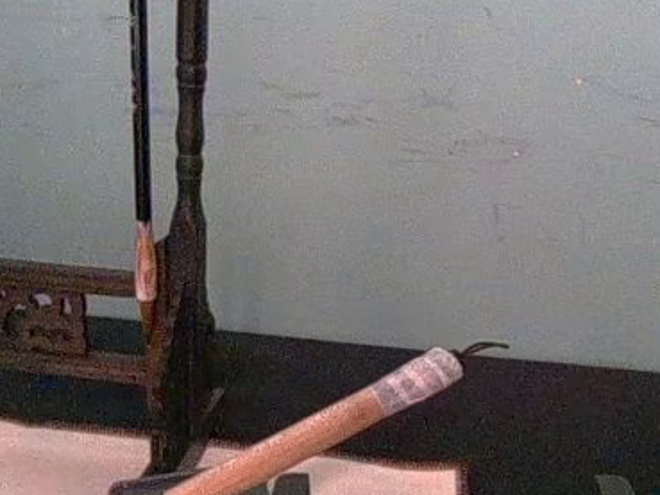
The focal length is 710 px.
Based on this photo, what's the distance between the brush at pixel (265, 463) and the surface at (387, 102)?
30.6 cm
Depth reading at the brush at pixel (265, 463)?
23.5 cm
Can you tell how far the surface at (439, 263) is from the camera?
51.0 cm
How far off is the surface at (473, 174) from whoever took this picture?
48.6 cm
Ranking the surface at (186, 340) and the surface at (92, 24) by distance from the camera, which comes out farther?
The surface at (92, 24)
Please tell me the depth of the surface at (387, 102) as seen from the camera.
48.2 cm
